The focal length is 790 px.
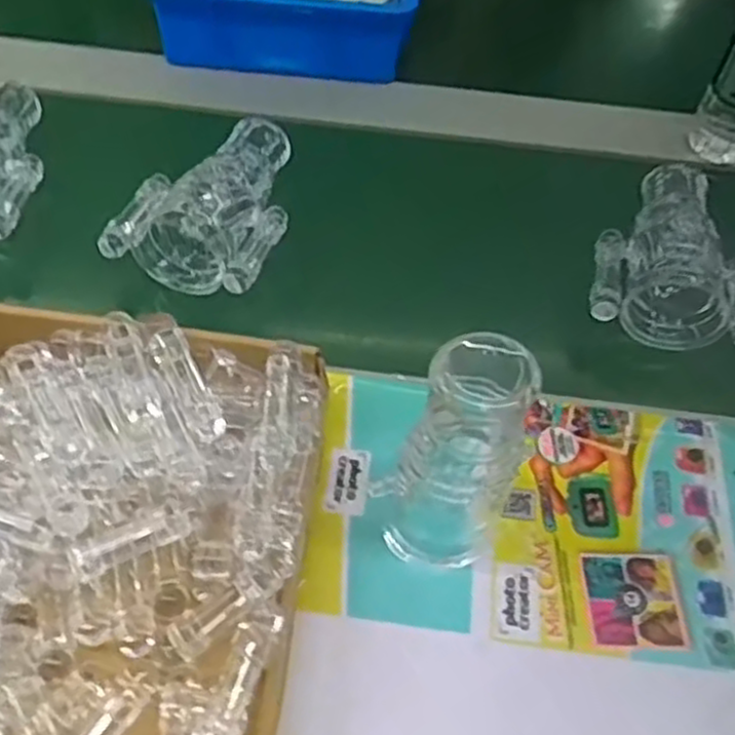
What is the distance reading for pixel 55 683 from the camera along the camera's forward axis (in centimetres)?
44.2

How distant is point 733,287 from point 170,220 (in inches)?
17.54

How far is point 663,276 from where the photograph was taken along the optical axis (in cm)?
63.2

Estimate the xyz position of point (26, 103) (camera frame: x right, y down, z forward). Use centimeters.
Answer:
(-31.9, -24.7, 73.1)

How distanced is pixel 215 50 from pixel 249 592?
58.4 centimetres

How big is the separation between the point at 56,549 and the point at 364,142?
2.038 feet

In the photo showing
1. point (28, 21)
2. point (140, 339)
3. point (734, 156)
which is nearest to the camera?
point (140, 339)

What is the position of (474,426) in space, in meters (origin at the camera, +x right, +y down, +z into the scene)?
(0.056, 0.031, 0.415)

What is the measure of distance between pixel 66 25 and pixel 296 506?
1.25 m

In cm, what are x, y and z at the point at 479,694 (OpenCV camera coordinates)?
(6.7, 19.6, 47.6)

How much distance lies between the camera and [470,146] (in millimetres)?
859

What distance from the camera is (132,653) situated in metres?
0.45

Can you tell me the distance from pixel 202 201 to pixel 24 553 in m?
0.30

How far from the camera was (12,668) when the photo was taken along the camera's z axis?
16.88 inches

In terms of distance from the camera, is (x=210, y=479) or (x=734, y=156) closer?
(x=210, y=479)

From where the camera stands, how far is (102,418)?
19.40 inches

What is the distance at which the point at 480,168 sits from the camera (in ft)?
2.83

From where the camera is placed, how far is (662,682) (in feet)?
1.57

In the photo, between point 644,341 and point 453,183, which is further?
point 453,183

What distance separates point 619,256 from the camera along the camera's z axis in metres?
0.65

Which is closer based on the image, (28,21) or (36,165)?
(36,165)

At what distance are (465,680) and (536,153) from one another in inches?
20.86

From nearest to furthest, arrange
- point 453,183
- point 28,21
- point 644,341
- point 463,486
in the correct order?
point 463,486 < point 644,341 < point 453,183 < point 28,21
